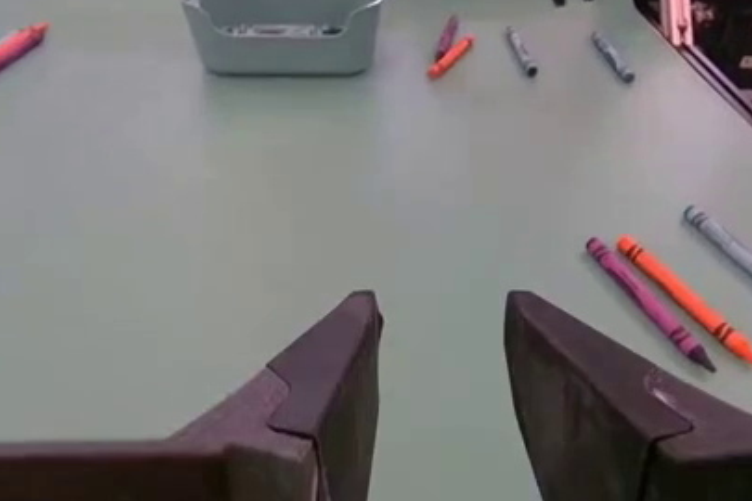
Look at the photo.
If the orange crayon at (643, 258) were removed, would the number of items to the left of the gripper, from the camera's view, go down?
No.
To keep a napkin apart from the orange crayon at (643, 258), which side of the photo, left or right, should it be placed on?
Left.
